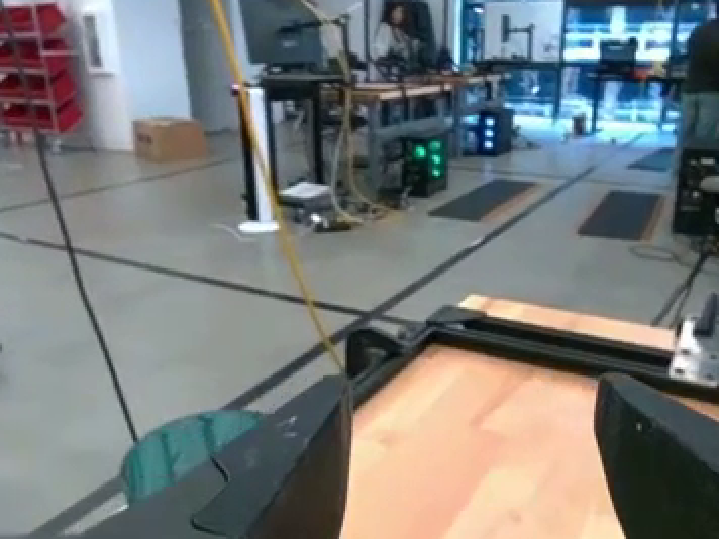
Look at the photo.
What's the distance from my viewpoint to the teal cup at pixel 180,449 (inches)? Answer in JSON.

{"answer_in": 14.6}

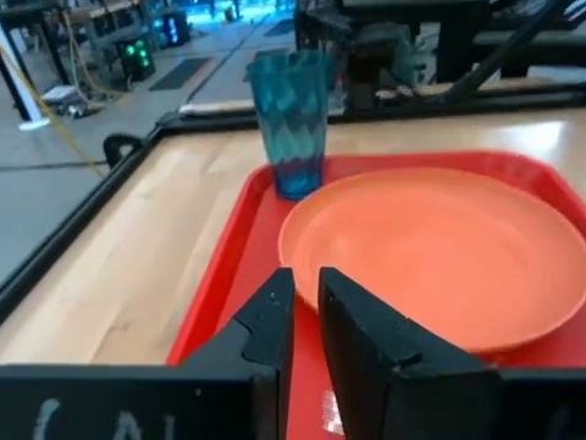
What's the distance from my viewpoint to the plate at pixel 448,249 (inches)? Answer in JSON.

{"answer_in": 15.2}

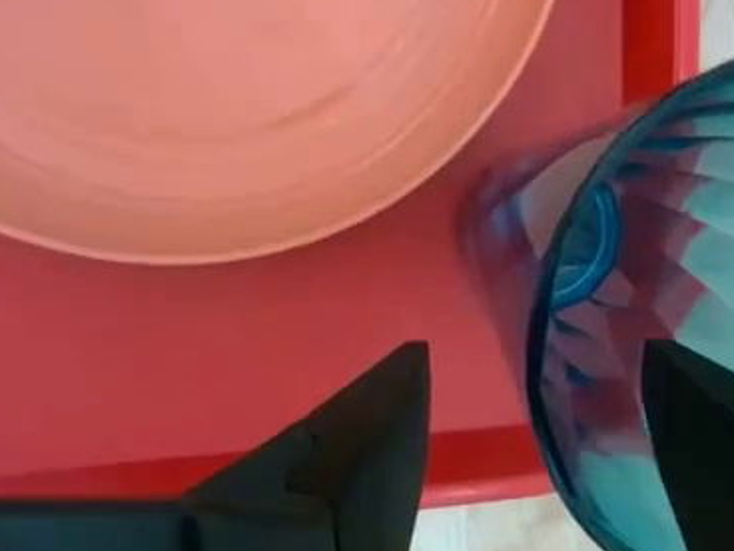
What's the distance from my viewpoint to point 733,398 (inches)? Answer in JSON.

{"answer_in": 3.0}

